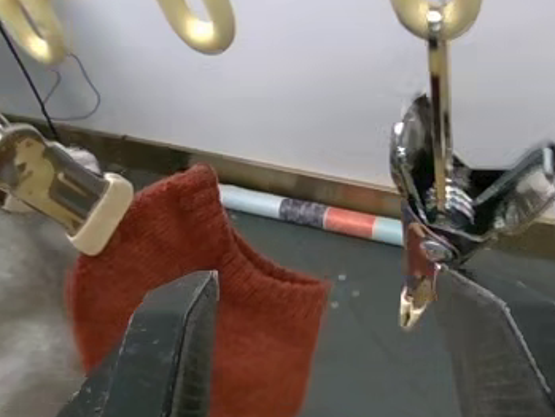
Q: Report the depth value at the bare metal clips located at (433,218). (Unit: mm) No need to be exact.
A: 111
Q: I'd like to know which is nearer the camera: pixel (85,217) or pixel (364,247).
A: pixel (85,217)
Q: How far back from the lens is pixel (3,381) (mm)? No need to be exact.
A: 196
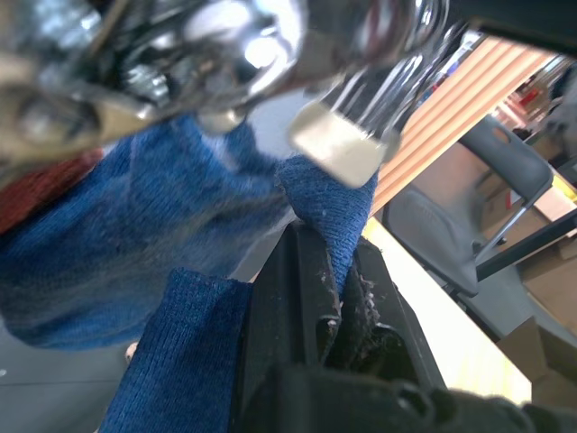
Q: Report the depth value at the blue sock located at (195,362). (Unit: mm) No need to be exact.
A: 80
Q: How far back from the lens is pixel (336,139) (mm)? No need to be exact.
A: 74
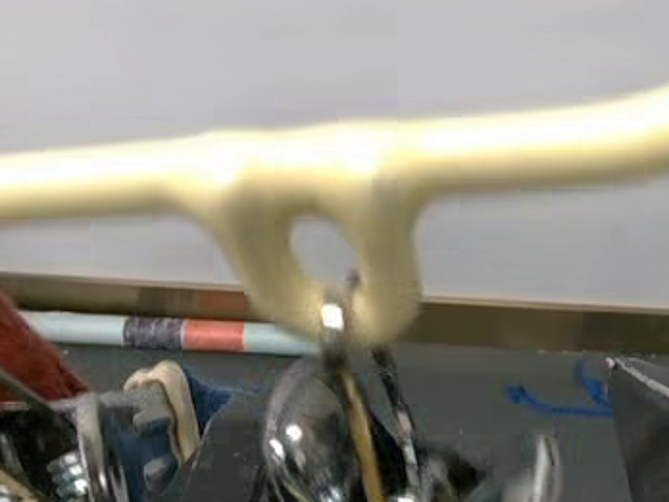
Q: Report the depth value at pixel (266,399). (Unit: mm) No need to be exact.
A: 82
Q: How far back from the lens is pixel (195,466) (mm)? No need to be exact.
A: 75
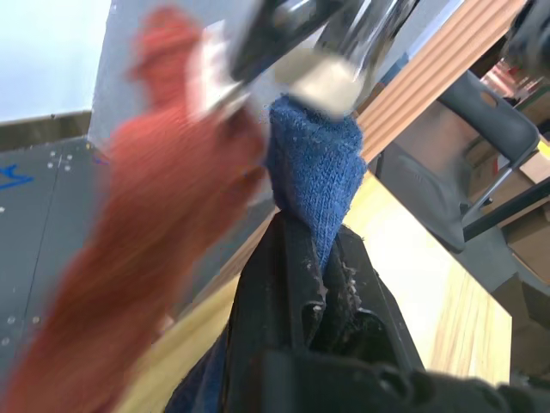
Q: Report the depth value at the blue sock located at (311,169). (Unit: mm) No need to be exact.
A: 73
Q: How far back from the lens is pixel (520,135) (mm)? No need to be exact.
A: 1055
